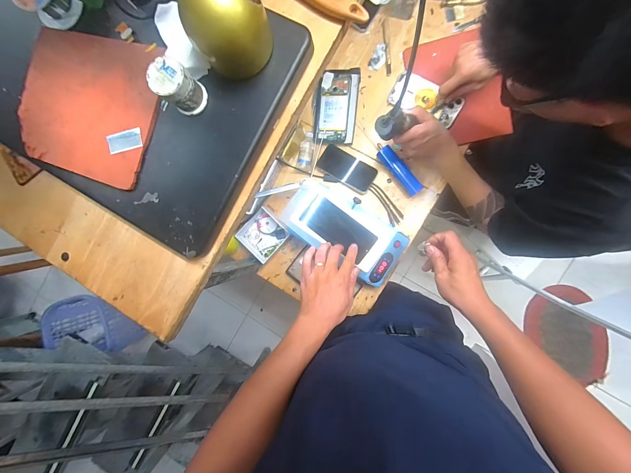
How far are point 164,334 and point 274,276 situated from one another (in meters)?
0.397

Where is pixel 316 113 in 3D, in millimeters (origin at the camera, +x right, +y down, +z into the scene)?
(2, -303, 664)

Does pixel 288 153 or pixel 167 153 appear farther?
pixel 288 153

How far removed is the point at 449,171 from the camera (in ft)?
1.983

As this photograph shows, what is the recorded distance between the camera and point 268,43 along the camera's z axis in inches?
9.94

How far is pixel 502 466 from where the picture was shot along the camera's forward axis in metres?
0.196

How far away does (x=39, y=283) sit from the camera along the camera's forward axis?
1750 millimetres

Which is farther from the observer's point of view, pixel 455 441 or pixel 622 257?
pixel 622 257

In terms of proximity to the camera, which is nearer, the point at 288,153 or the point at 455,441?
the point at 455,441

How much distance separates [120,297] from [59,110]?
0.212 metres

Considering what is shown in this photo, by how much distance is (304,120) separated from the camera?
0.676 m

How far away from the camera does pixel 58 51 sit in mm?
283

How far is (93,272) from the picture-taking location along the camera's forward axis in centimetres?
32.0

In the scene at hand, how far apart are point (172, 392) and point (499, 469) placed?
1196 mm

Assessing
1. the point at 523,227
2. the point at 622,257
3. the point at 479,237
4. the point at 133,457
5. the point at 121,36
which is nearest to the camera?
the point at 121,36

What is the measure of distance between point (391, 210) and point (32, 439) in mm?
1364

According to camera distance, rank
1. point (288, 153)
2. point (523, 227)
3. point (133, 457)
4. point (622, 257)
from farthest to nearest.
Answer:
point (622, 257)
point (133, 457)
point (288, 153)
point (523, 227)

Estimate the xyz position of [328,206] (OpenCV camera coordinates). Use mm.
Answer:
(26, -62, 544)

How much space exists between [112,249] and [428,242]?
1.526 feet

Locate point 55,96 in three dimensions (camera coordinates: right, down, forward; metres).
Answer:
(-0.277, -0.149, 0.286)

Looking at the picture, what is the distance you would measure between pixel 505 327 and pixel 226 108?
45.6 centimetres

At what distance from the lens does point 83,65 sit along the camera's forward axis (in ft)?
0.911

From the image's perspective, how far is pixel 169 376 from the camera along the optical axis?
3.429ft
